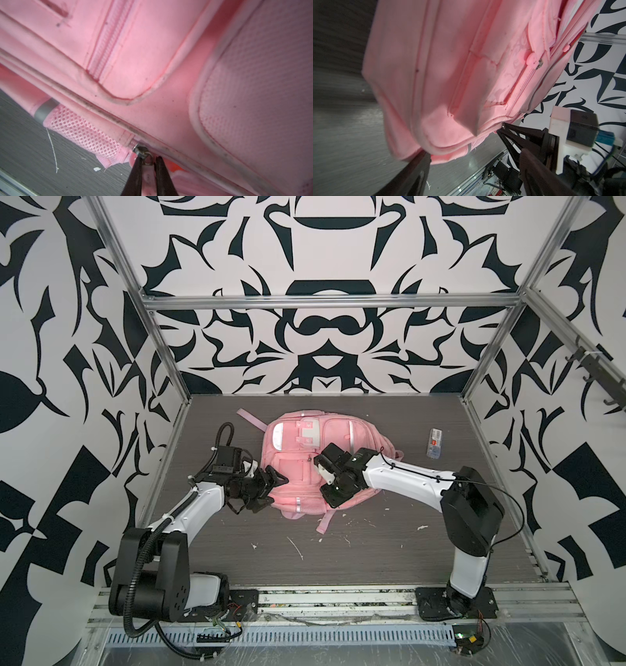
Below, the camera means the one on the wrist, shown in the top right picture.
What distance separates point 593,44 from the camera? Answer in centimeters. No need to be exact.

Its depth is about 62 cm.

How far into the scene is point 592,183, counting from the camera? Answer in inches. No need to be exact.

Somewhere near 6 in.

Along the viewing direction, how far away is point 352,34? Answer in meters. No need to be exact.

Estimated at 0.08 m.

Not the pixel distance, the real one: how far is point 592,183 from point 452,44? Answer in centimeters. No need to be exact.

Close to 26 cm.

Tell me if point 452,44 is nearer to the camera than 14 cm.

yes

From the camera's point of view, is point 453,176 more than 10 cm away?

yes

